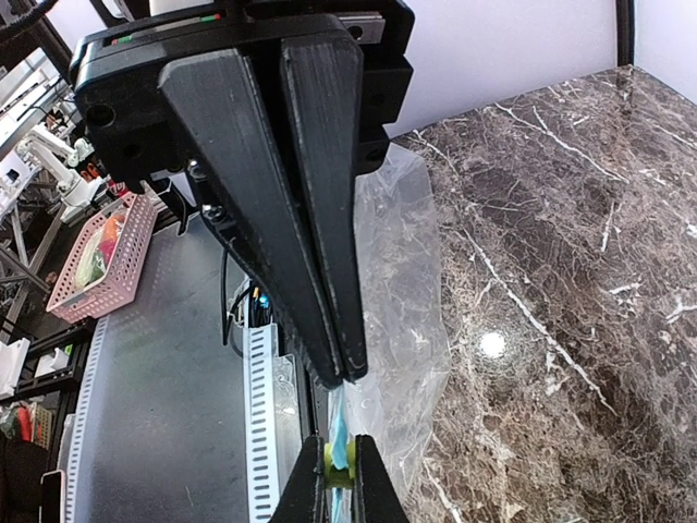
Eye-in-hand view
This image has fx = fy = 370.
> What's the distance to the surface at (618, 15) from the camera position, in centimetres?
It's about 49.5 centimetres away.
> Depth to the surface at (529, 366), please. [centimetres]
That's 31.5 centimetres.
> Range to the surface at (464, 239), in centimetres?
The depth is 43.9 centimetres.
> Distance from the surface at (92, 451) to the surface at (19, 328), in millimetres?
That's roughly 2854 millimetres.
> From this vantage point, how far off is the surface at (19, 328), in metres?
I'd estimate 2.227 metres.
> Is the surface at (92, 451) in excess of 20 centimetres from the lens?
Yes.
